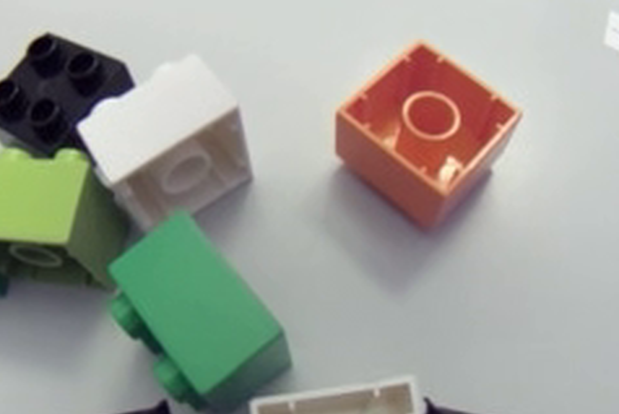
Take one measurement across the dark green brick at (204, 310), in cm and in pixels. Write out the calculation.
Real size ≈ 2.1 cm
Opposite edges: (155, 352), (243, 279)
Size in the image = √((243 - 155)² + (352 - 279)²) = 114 px
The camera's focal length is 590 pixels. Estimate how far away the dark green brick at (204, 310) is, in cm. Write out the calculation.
Distance = focal length · real size / size in the image = 590 · 2.1 / 114 = 10.9 cm
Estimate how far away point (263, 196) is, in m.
0.148
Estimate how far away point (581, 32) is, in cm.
16.4
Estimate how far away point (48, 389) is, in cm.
13.3
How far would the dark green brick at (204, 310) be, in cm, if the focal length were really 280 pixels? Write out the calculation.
Distance = focal length · real size / size in the image = 280 · 2.1 / 114 = 5.2 cm
